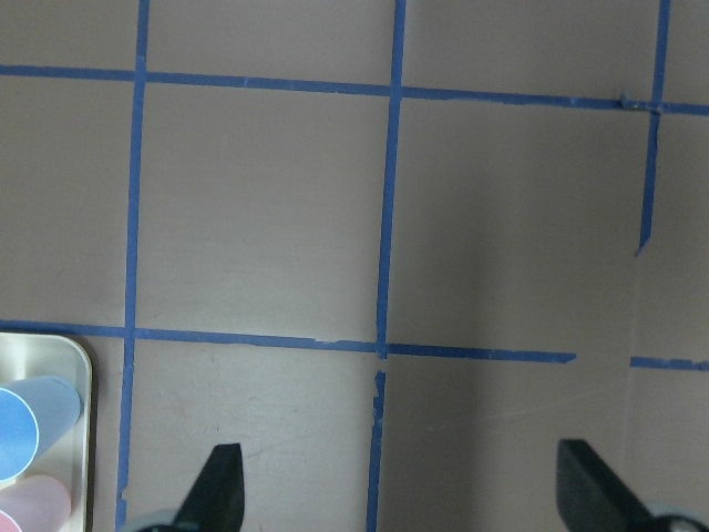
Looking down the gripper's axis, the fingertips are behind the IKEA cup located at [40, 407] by 24 cm.
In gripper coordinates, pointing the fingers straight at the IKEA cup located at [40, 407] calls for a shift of 27 cm left and 8 cm down.
